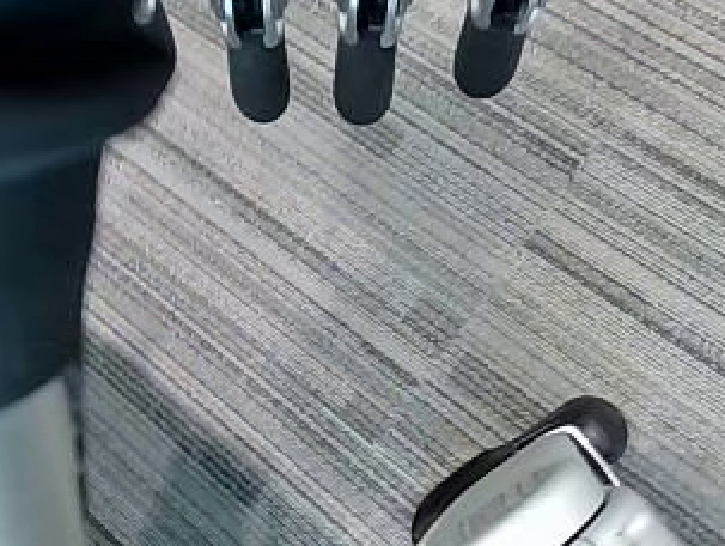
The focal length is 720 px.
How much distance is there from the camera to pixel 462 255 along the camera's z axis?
598 mm

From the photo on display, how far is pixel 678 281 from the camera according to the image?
0.563 m

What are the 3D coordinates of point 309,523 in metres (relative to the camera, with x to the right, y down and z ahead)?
(-0.043, 0.203, 0.581)

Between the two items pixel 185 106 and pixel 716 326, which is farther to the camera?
pixel 185 106

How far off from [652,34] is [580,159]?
0.368 ft

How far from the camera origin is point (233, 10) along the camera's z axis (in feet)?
0.504

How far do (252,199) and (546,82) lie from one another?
0.877 feet

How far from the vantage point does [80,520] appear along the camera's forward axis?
0.084 meters

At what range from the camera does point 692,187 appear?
1.872 feet

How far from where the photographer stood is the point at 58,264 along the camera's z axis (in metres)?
0.066

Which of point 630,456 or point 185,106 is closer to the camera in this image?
point 630,456

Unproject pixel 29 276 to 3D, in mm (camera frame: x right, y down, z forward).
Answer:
(-30, 0, 64)

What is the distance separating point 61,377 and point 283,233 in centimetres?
56.3

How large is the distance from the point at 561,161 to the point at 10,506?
56.9 centimetres

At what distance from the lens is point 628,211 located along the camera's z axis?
577mm

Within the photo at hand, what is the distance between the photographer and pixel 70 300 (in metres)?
0.070

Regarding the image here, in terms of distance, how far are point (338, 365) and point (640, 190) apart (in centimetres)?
27.5

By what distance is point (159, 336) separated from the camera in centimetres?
64.0

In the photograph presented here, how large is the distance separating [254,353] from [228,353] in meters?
0.024

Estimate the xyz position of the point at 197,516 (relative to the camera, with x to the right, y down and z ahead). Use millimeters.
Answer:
(-141, 207, 603)
